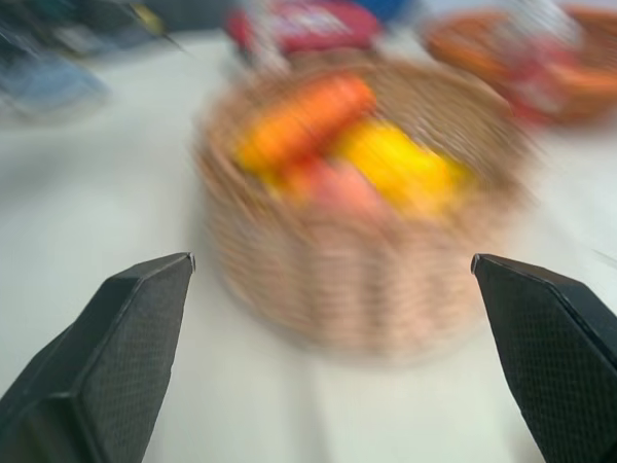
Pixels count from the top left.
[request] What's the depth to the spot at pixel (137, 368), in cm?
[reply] 6.8 centimetres
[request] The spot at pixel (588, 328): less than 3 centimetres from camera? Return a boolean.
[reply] False
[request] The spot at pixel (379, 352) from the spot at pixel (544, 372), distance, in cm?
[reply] 16.1 centimetres
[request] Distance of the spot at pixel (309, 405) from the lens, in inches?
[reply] 8.3 inches
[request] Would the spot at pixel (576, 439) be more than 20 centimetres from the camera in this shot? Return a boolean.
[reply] False
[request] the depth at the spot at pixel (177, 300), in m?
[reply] 0.090 metres
